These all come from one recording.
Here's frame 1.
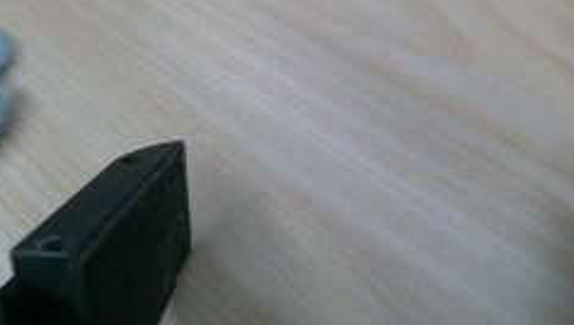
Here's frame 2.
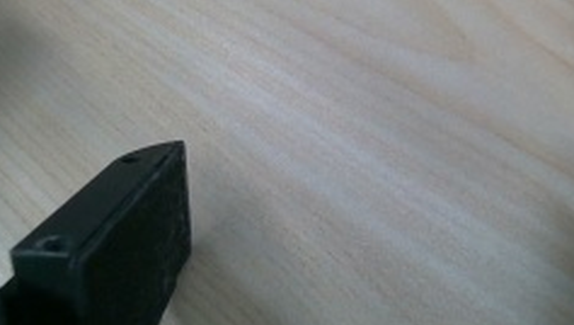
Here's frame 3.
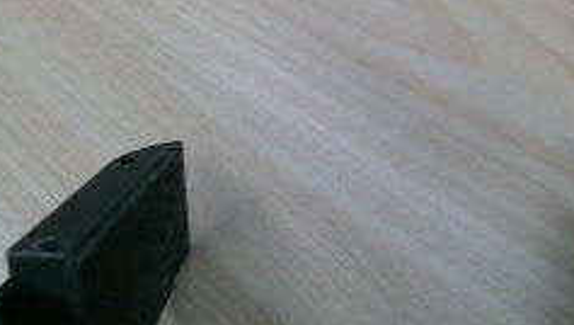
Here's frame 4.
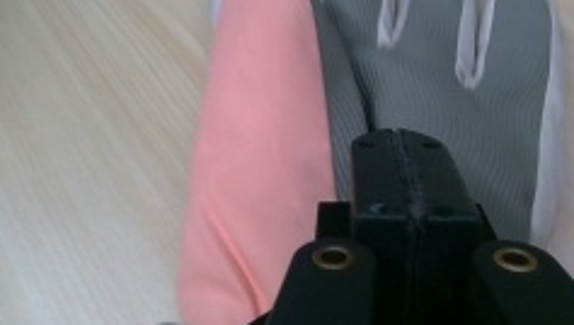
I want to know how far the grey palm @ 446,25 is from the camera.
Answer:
18.2 centimetres
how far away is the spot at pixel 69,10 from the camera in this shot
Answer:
22.3 centimetres
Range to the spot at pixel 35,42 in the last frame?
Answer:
21.9 centimetres
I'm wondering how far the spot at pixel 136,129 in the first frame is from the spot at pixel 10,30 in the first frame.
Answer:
4.6 centimetres
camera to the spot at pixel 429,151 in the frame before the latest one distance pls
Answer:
11.2 centimetres
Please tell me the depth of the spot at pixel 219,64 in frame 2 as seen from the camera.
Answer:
12.6 centimetres
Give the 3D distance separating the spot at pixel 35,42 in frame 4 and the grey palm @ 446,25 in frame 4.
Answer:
16.2 centimetres
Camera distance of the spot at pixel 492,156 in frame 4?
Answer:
15.9 centimetres
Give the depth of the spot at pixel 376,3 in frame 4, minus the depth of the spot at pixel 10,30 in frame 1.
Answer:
5.5 centimetres
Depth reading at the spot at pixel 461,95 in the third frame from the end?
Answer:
11.7 centimetres
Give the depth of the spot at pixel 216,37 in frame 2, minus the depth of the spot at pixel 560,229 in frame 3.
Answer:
2.8 centimetres
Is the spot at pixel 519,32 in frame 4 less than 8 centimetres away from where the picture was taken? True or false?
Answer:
False
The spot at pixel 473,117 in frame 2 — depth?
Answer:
11.5 centimetres
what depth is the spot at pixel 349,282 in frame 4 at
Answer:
6.9 centimetres
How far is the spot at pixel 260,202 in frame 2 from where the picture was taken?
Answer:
11.0 centimetres
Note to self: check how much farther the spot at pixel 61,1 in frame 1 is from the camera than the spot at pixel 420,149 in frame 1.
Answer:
2.6 centimetres
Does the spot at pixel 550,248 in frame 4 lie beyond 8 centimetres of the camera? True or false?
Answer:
True
